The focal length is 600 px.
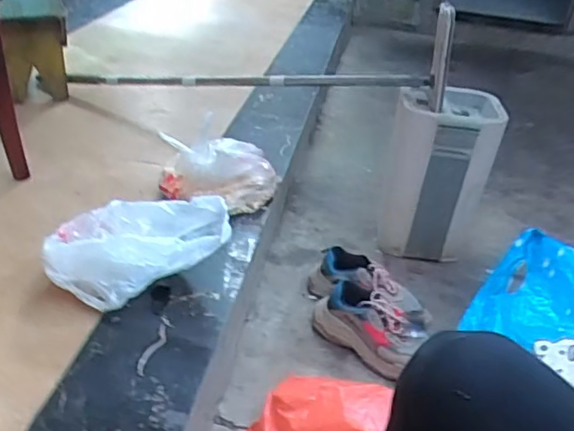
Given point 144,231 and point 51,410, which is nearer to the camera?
point 51,410

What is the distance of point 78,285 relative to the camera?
1.022m

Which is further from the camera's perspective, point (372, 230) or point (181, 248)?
point (372, 230)

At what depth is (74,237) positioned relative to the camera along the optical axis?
106.0 centimetres

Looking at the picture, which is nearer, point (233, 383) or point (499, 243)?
point (233, 383)

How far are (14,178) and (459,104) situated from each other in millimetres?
1132

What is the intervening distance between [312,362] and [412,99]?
72.0 centimetres

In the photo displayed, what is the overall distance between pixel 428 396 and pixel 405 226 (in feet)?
3.884

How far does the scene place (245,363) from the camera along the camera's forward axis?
1.158 m

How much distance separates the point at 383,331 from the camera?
1161 mm

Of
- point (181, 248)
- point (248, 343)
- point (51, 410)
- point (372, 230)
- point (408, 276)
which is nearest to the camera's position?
point (51, 410)

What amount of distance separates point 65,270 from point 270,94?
1187 mm

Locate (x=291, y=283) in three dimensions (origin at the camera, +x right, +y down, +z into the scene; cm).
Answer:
(1.2, 16.3, 142.4)

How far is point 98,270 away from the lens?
3.307 feet

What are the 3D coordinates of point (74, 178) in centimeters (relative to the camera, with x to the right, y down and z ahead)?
(-53.6, -9.4, 151.1)

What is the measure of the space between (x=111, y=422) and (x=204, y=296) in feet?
0.963

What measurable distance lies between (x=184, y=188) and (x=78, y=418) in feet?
2.114

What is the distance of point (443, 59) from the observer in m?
1.420

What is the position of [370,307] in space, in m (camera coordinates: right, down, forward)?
(0.166, 0.182, 1.177)

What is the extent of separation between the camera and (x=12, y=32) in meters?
2.000

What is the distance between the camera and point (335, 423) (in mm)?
848

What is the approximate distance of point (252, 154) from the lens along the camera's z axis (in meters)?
1.437

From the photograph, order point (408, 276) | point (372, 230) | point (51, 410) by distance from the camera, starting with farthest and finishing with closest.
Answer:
point (372, 230) → point (408, 276) → point (51, 410)
